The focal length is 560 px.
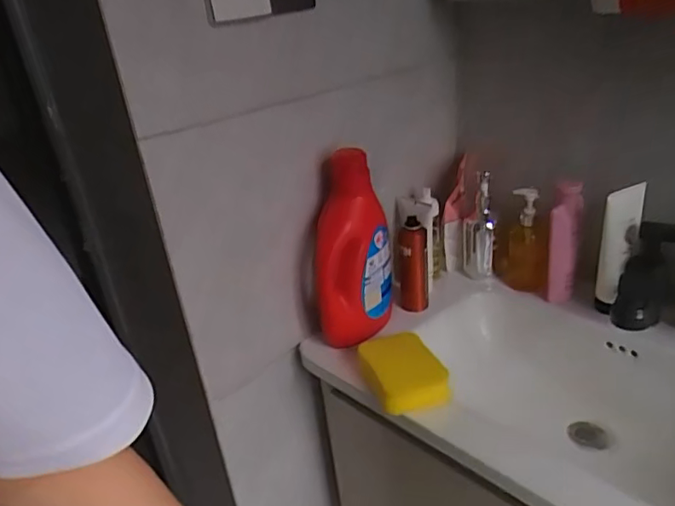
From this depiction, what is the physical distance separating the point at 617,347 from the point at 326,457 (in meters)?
0.529

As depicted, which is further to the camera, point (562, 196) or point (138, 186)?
point (562, 196)

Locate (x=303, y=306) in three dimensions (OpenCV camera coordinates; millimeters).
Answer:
(-53, 84, 884)

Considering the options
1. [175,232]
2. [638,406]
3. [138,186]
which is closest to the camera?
[138,186]

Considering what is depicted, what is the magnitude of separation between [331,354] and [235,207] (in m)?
0.269

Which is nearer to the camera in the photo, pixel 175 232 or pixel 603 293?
pixel 175 232

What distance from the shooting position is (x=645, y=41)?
2.598 feet

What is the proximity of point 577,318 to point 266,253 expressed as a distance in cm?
49.6

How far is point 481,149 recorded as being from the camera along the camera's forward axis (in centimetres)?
105.4

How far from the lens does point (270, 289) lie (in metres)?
0.814

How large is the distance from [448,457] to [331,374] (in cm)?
20.9

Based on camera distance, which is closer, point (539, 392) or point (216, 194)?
point (216, 194)

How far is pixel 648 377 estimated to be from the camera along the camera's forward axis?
81.7 cm

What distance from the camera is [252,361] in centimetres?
83.9

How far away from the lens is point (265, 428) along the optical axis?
36.22 inches

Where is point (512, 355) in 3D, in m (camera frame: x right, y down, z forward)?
(0.285, 0.167, 0.904)

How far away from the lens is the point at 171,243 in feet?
2.419

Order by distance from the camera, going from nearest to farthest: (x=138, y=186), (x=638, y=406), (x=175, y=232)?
(x=138, y=186), (x=175, y=232), (x=638, y=406)

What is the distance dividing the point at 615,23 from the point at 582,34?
44mm

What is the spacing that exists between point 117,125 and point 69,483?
0.417m

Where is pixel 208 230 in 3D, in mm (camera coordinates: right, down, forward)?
(-171, -30, 746)

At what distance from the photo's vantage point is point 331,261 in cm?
83.4

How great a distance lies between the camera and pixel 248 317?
2.637 feet
